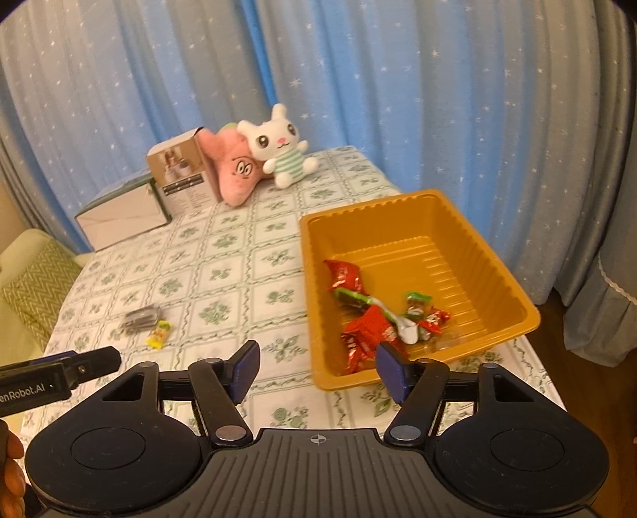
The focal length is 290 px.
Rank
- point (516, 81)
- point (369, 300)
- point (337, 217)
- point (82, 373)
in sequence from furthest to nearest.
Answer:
point (516, 81) > point (337, 217) > point (369, 300) > point (82, 373)

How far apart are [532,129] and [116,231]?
1299mm

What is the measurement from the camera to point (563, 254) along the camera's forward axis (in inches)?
34.98

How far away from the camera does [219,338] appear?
1.232ft

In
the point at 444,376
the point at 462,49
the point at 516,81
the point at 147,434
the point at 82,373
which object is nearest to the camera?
the point at 147,434

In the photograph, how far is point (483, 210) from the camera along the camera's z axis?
96.9 centimetres

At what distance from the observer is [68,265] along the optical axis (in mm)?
1060

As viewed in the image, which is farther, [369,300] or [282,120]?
[282,120]

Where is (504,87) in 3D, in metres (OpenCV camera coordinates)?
(0.573, -0.577, 0.642)

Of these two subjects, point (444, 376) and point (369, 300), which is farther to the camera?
point (369, 300)

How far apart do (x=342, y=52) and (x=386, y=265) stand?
2.138 feet

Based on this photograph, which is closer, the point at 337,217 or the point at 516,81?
the point at 337,217

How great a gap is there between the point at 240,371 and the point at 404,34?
89.6cm

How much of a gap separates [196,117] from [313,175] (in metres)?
0.483

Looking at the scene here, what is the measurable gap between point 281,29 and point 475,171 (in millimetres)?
737

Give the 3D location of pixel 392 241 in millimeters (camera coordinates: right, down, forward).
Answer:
(114, -52, 439)

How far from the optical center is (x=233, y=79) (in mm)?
661

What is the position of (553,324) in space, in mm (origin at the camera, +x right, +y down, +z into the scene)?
(1057, 214, 1012)

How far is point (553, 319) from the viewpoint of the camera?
1.024 metres

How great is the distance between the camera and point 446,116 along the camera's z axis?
0.723 m

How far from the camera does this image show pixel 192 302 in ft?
1.450

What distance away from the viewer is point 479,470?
4.1 centimetres

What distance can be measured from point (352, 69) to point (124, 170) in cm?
88.8
